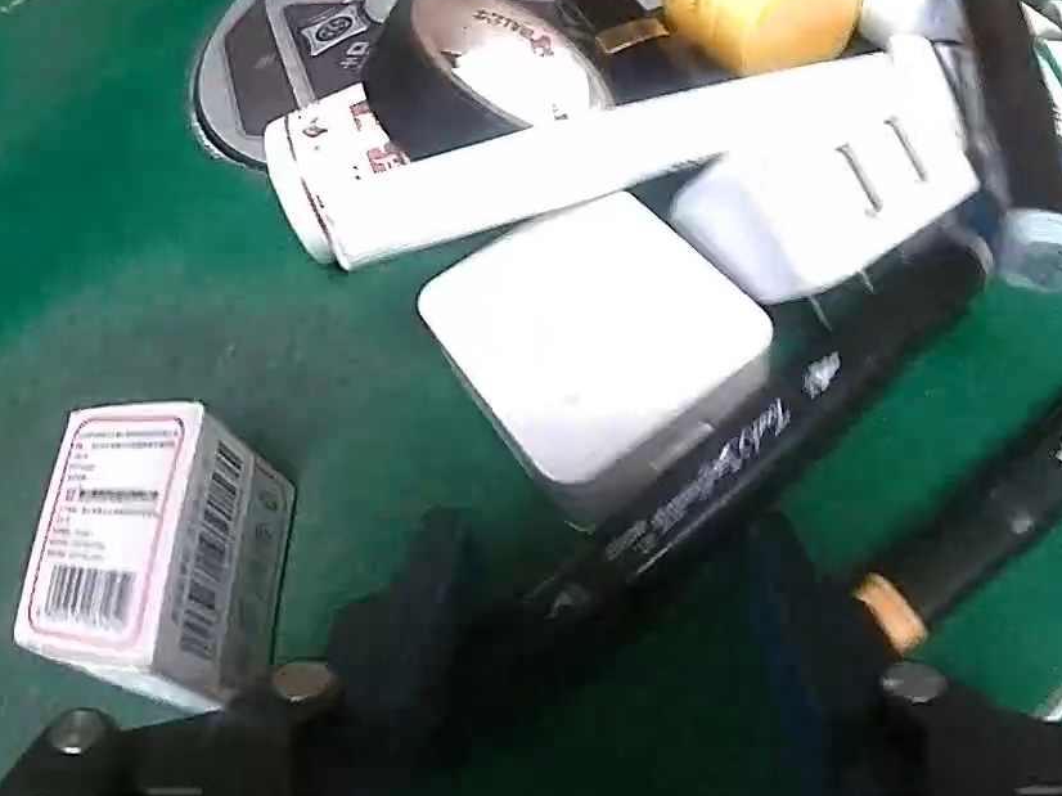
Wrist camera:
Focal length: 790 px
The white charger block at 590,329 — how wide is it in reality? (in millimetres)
Around 45 mm across.
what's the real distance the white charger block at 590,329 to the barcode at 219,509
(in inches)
My estimate is 2.8 in.
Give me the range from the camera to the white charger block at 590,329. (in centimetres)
Its depth is about 12.9 cm.
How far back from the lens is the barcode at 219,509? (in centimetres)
Roughly 12.1 cm from the viewpoint.
